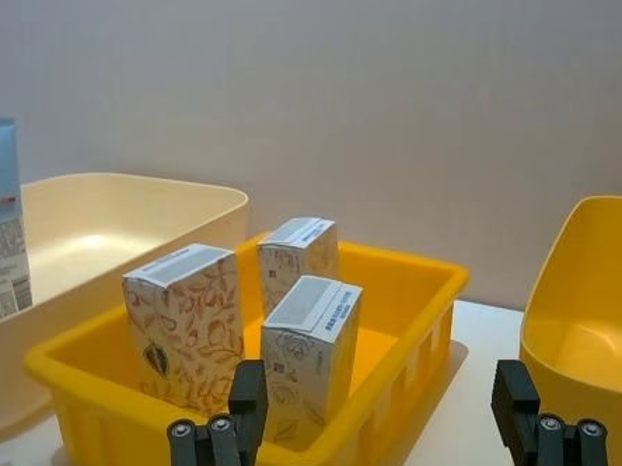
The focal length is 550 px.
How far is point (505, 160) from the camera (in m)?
0.468
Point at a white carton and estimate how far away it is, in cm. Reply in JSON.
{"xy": [182, 297], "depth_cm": 30.6}
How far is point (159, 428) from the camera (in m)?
0.237
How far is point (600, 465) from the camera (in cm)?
13.6
